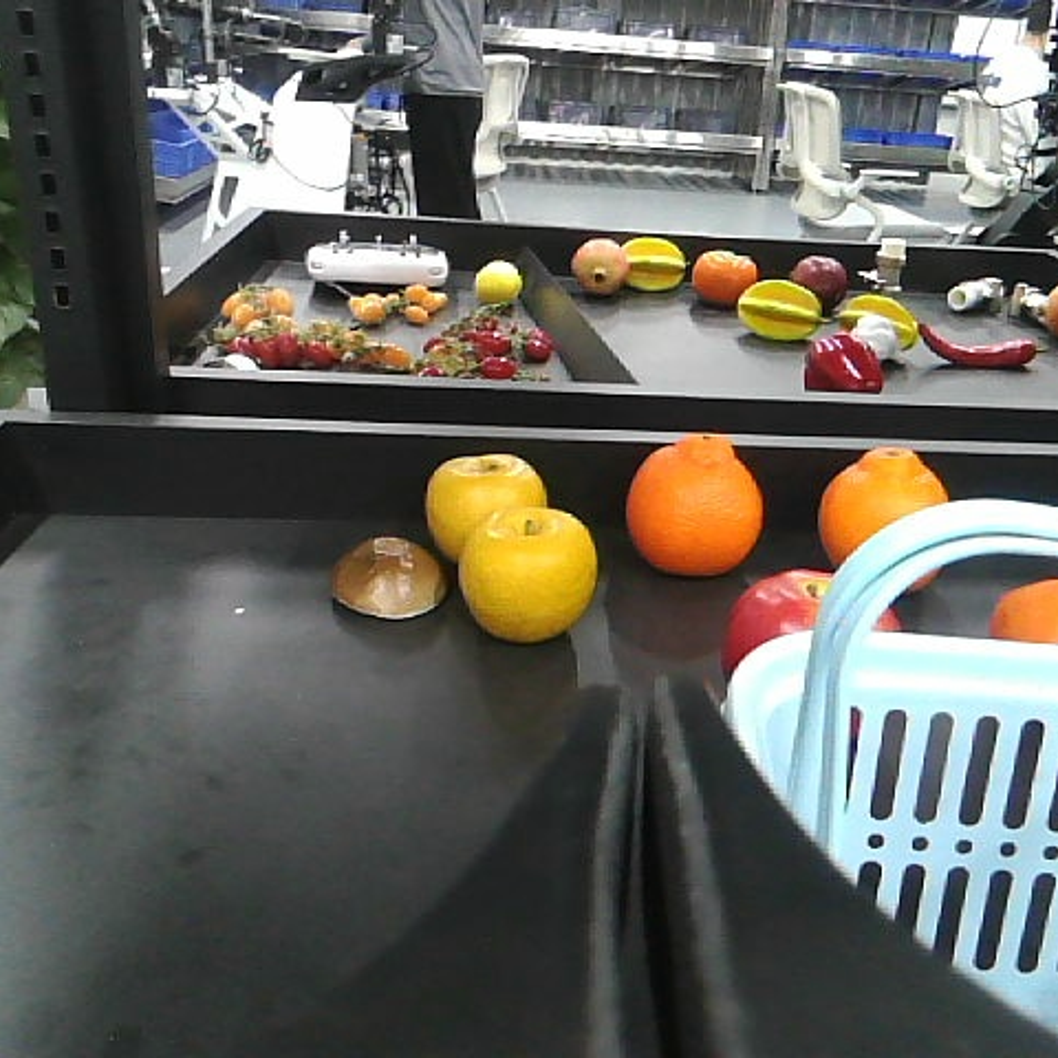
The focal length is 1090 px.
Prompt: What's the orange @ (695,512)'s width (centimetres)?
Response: ~9.2 cm

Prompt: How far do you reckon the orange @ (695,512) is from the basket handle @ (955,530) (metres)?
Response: ~0.480 m

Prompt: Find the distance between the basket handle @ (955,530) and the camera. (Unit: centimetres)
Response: ~24.5 cm

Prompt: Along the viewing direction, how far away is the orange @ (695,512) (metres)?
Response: ~0.725 m

